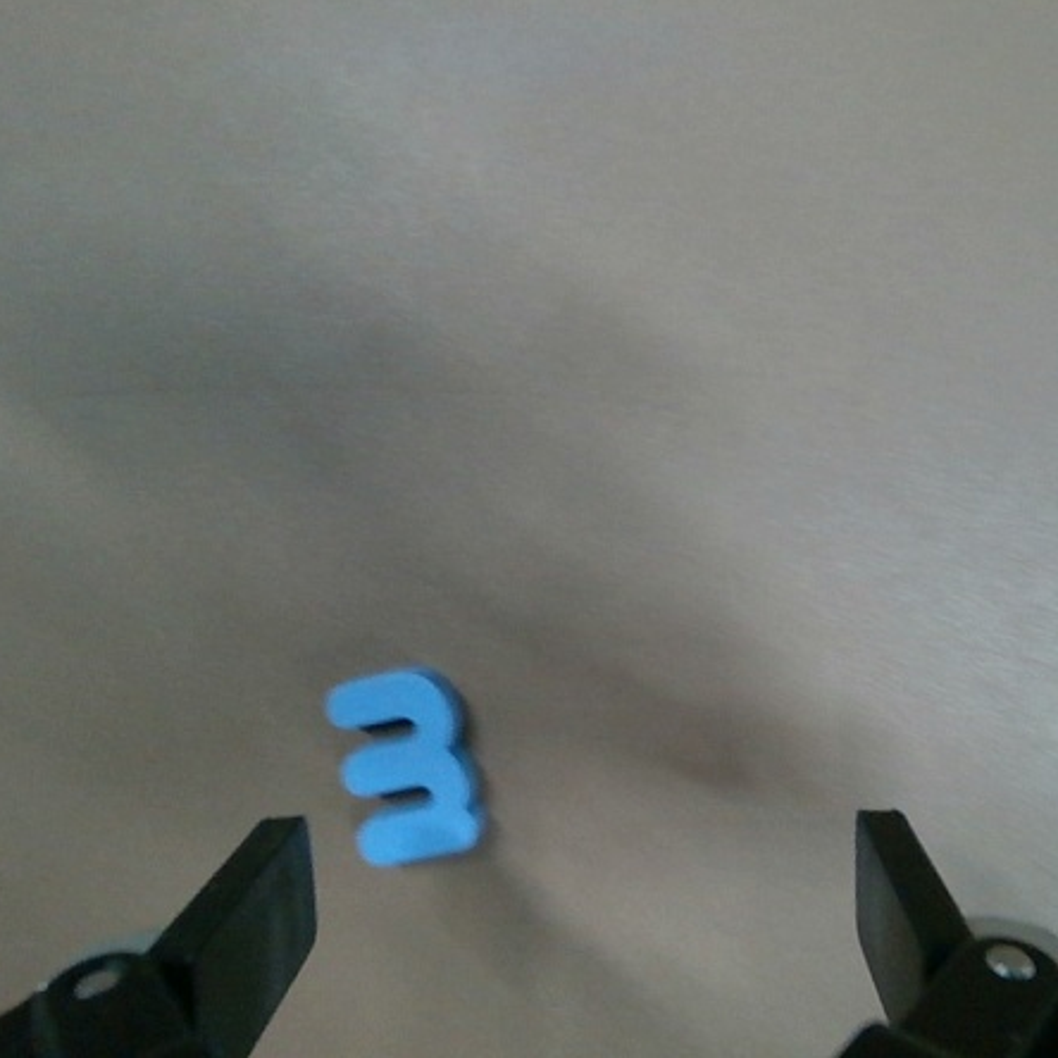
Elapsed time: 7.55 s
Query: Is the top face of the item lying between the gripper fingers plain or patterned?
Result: Its top face is plain, with one solid colour and no visible pattern.
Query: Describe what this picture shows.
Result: A blue piece shaped like a letter m turned on its side lies on a greyish-beige surface, with two dark gripper fingers at the bottom corners.
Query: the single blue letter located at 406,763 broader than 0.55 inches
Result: Yep
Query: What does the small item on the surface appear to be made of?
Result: It looks like it is made of foam or plastic.
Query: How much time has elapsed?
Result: 7.55 s
